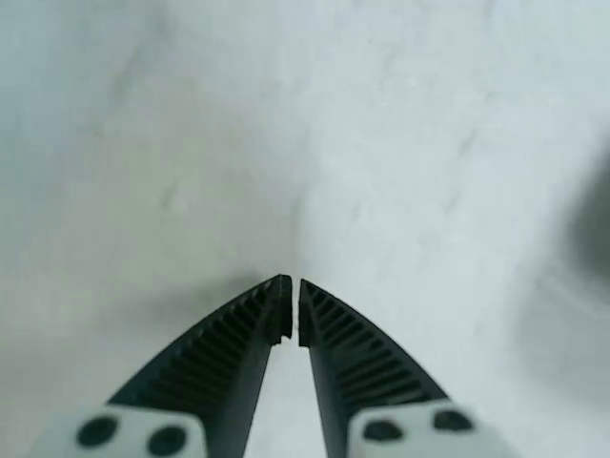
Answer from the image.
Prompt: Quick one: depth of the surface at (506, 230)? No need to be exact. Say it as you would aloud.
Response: fourteen centimetres

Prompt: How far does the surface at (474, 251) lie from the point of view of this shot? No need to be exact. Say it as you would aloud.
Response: fourteen centimetres

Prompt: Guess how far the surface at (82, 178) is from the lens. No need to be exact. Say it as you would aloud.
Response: twelve centimetres

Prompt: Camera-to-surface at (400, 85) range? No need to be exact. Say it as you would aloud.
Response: thirteen centimetres

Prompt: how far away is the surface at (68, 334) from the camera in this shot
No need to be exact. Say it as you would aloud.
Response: twelve centimetres

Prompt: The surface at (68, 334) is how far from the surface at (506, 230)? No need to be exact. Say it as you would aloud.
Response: thirteen centimetres

